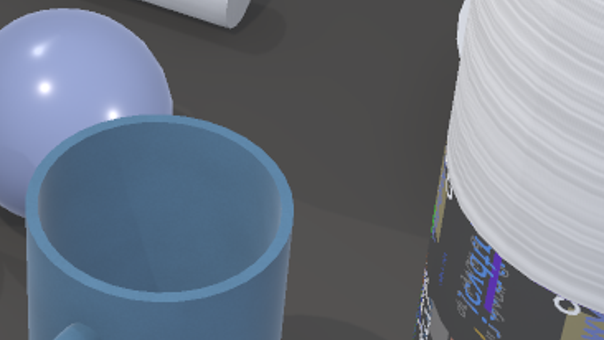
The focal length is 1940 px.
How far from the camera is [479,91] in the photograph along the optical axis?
0.379 m

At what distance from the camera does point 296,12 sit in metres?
0.692

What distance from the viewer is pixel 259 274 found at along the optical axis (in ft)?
1.511

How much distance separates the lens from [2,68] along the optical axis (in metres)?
0.565

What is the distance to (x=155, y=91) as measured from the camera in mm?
577

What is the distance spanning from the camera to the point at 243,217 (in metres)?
0.507

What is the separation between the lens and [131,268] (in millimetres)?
531

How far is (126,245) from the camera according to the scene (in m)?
0.524
